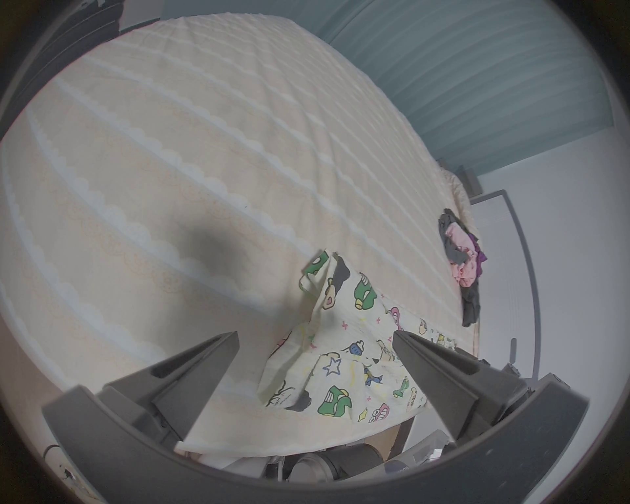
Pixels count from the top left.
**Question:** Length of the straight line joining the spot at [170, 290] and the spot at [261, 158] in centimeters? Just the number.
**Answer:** 16.9

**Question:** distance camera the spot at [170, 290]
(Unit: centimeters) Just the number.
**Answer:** 10.9

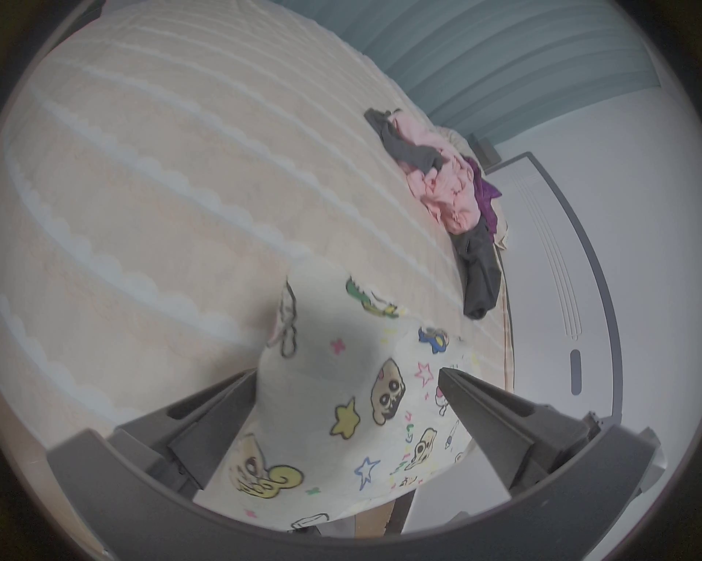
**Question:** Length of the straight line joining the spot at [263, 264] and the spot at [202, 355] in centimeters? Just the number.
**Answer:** 7.6

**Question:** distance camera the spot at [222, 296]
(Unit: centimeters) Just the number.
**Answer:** 11.1

